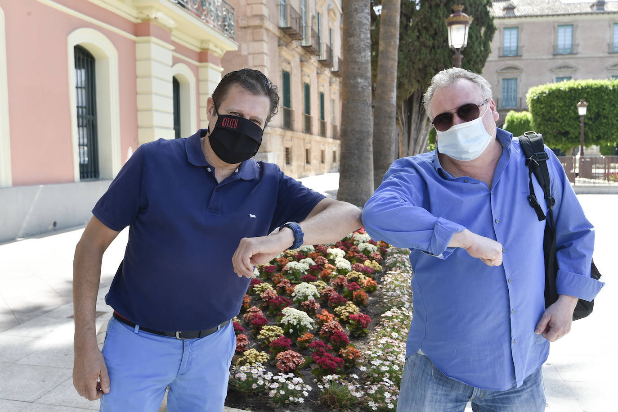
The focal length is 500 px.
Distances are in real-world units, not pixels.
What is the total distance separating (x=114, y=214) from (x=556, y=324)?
1.60 metres

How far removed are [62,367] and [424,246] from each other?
3.25m

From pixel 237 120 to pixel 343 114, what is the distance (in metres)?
6.90

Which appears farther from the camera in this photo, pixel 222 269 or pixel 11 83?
pixel 11 83

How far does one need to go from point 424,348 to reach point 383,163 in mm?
8727

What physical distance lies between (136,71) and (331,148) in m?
22.5

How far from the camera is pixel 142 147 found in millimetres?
1826

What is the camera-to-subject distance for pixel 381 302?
4.89 metres

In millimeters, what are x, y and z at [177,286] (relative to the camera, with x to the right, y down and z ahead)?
(-455, 277, 1743)

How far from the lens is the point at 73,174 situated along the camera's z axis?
1050 centimetres

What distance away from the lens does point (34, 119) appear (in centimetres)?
941

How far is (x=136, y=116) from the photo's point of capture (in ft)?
41.4

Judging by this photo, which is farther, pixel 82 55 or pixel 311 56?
pixel 311 56

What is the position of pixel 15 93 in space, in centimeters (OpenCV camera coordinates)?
(-519, -199, 893)

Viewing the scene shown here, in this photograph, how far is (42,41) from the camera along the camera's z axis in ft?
31.1

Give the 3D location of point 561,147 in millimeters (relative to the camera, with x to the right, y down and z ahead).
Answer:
(16900, -3920, 33781)

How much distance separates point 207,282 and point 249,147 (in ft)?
1.72

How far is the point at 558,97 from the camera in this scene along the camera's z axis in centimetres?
3194

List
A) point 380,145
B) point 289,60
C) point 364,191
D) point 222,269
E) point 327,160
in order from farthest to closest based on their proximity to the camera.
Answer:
point 327,160, point 289,60, point 380,145, point 364,191, point 222,269

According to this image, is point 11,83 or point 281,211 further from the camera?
point 11,83

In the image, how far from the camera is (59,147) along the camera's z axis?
10.0 meters

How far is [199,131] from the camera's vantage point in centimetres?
203

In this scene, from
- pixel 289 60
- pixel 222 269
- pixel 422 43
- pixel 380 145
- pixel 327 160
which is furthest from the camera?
pixel 327 160
